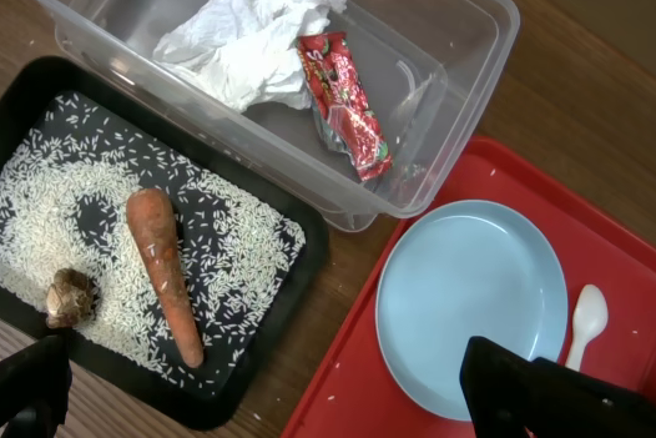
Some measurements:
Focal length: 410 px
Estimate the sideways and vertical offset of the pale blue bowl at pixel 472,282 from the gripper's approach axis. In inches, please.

The alignment correction needed for the pale blue bowl at pixel 472,282 in the gripper's frame is 7.3 inches right and 5.7 inches down.

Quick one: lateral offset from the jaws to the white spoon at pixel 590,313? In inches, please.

Approximately 11.8 inches right.

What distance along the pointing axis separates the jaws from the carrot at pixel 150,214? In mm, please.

The carrot at pixel 150,214 is 203 millimeters ahead.

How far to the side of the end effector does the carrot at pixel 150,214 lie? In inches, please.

Best guess: 3.5 inches left.

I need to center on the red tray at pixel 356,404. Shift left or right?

Going by the photo, right.

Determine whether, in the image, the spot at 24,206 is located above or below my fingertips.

The spot at 24,206 appears above the fingertips in the image.

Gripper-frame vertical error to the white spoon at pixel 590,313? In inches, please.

In the gripper frame, the vertical correction needed to align with the white spoon at pixel 590,313 is 6.9 inches down.

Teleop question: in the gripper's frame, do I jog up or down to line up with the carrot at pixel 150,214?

To aim directly at the carrot at pixel 150,214, the end effector must shift, in its own frame, down.

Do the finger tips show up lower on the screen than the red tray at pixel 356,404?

No.

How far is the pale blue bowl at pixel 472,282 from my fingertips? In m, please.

Around 0.330 meters to the pale blue bowl at pixel 472,282.

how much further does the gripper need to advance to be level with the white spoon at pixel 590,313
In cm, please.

Still 22.3 centimeters.

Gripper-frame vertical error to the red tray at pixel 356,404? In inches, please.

The up/down move of the end effector in its own frame that lines it up with the red tray at pixel 356,404 is 8.9 inches down.

